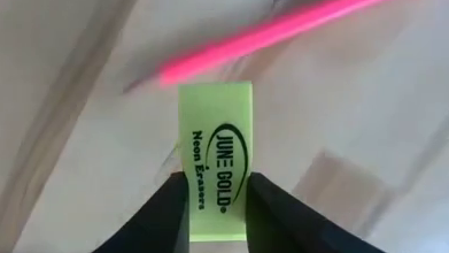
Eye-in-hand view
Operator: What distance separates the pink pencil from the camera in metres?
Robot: roughly 0.129 metres
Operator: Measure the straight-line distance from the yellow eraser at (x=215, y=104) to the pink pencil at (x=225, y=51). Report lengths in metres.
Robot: roughly 0.039 metres
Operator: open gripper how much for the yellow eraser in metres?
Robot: roughly 0.018 metres
